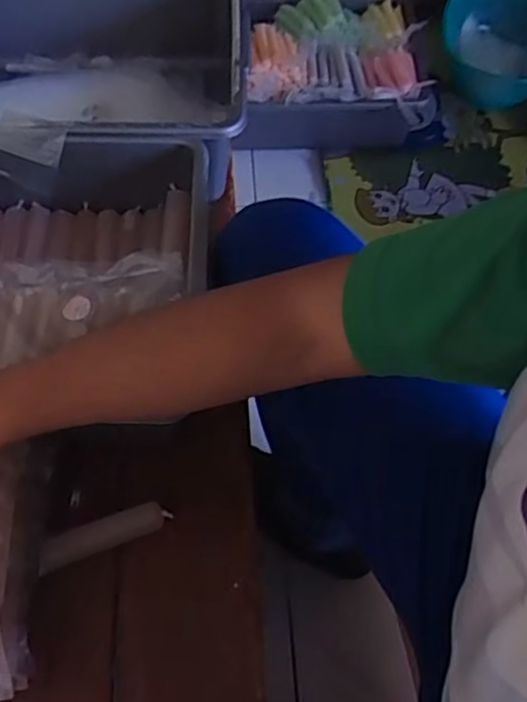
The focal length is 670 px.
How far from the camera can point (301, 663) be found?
2.663ft

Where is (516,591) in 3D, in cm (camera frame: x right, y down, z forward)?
(12.4, 11.8, 33.4)

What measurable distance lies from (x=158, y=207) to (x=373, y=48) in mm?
701

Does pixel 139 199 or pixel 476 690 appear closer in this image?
pixel 476 690

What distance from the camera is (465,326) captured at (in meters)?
0.365

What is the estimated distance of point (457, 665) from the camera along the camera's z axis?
1.397 ft

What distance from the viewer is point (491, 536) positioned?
1.232ft

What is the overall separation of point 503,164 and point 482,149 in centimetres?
5.6

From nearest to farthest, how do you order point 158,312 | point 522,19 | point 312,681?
point 158,312
point 312,681
point 522,19

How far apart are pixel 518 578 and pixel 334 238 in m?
0.345

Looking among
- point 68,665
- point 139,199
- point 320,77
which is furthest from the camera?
point 320,77

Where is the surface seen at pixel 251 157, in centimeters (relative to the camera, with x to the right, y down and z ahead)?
(-2.2, -33.9, 117.9)

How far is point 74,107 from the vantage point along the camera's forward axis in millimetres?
791

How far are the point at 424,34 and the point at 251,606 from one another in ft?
3.447

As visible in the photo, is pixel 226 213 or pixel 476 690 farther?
pixel 226 213

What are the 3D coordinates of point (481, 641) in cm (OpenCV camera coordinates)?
(12.1, 16.1, 37.8)

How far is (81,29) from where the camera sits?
2.859 feet

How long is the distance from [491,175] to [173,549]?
93.7cm

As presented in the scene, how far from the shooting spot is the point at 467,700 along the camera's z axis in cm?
40.2

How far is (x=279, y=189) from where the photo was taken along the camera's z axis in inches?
46.85

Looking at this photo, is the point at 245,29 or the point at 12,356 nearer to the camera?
the point at 12,356

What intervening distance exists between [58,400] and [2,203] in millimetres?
354

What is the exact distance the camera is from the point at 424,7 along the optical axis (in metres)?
1.346
